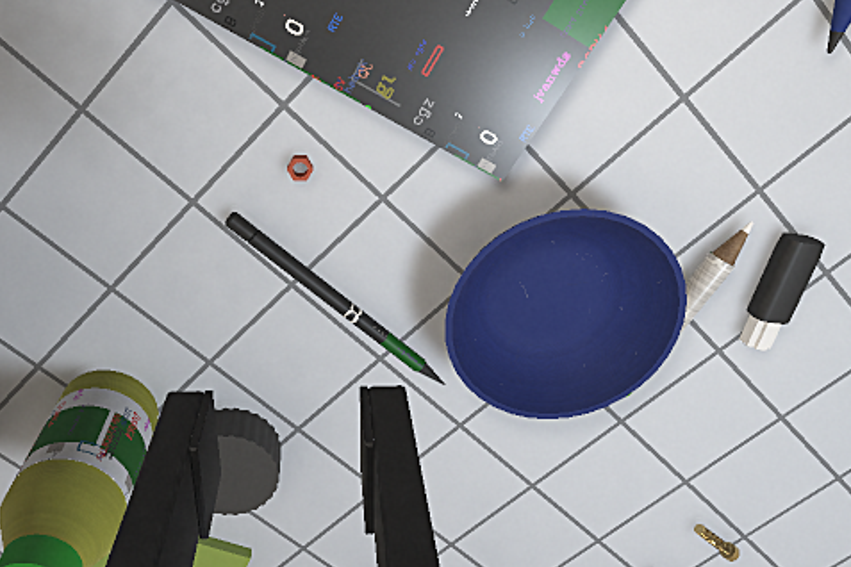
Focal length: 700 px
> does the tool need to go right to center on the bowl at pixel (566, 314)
Yes
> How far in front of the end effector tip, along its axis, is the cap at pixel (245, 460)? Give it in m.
That'd be 0.150 m.
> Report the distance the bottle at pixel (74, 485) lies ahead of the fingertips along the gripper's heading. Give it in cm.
9.5 cm from the fingertips.
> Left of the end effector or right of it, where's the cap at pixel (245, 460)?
Should be left.
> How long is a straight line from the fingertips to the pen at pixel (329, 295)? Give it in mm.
169 mm, roughly.
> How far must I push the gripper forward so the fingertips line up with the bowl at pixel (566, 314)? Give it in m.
About 0.166 m.
